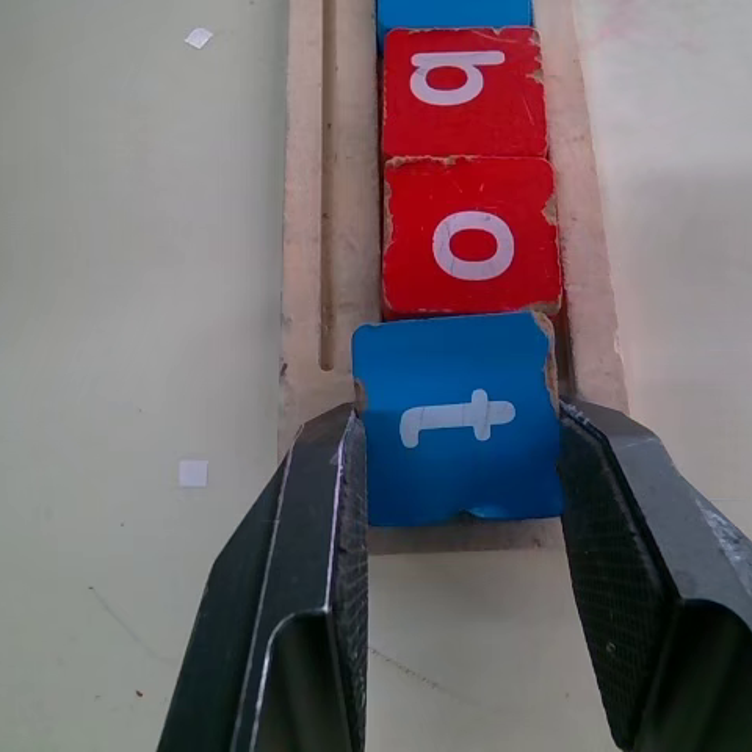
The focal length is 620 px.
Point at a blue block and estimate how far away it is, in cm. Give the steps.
Pixel: (456, 403)
Edges: (450, 319), (463, 511)
Size in pixels = √((463 - 450)² + (511 - 319)²) = 192 px
Actual size ≈ 2.9 cm
Depth = focal length × actual size / size in pixels = 620 × 2.9 / 192 = 9.4 cm
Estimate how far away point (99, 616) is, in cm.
10.7
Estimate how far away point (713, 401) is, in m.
0.113
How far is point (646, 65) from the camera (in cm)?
13.4
